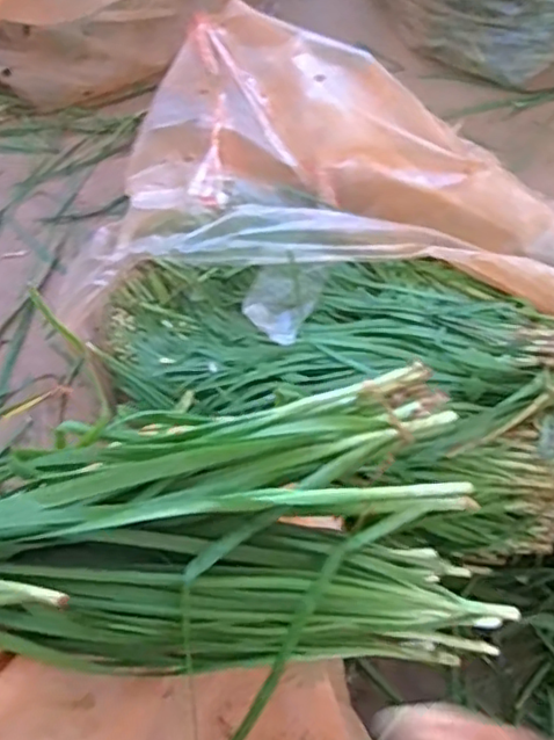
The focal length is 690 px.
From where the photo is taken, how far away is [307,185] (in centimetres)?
87.8

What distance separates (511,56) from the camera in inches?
40.16

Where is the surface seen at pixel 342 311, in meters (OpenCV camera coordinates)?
(0.076, -0.071, 0.805)

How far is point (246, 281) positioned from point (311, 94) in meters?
0.259

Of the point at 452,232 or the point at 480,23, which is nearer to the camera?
the point at 452,232

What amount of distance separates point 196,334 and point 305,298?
139 millimetres

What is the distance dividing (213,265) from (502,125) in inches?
20.62

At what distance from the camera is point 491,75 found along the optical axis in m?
1.022

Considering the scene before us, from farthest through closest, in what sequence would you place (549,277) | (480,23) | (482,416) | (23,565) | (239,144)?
(480,23), (239,144), (549,277), (482,416), (23,565)

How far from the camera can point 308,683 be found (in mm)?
487

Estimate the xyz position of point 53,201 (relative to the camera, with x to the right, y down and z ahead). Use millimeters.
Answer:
(-327, -248, 970)

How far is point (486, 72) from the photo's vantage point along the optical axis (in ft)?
3.352

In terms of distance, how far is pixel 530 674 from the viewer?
0.782 meters

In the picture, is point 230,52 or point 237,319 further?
point 230,52

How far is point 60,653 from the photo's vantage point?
37.6 centimetres

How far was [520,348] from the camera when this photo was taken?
2.269ft

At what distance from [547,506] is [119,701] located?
45.1 centimetres

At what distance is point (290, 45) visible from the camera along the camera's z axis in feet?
2.908

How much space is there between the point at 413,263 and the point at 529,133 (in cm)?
35.8

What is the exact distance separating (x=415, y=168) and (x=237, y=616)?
625 mm

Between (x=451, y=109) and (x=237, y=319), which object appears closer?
(x=237, y=319)

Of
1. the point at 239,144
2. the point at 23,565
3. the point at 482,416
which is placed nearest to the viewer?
the point at 23,565

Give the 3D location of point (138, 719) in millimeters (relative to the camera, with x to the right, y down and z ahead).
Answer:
(-74, 184, 385)
